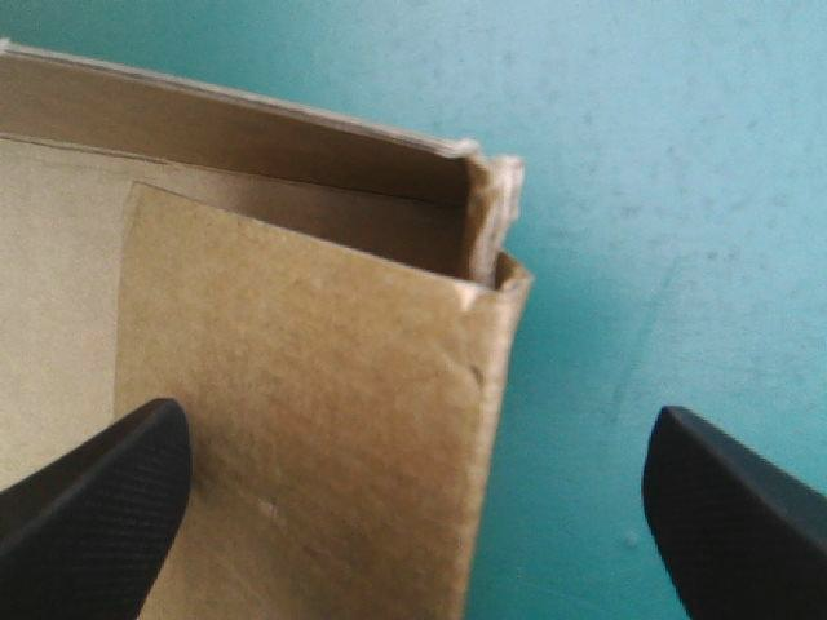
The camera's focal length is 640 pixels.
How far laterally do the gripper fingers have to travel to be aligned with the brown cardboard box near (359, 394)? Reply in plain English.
9 mm to the left.
